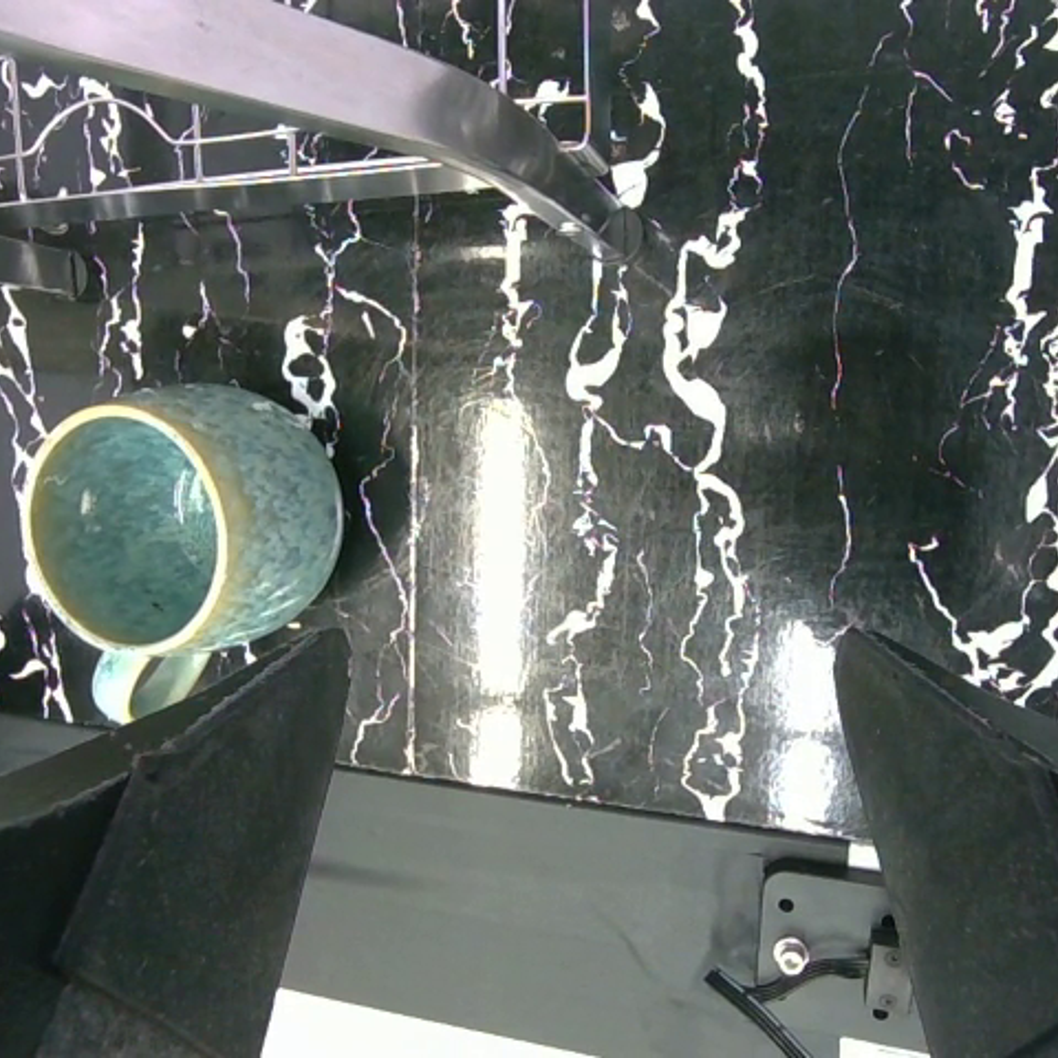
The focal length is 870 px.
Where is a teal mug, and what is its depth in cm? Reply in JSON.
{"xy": [181, 505], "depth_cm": 38.3}
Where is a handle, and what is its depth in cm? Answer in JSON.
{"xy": [128, 695], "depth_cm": 34.0}
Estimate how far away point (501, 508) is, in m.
0.363
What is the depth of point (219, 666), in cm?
40.9
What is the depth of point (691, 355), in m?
0.335
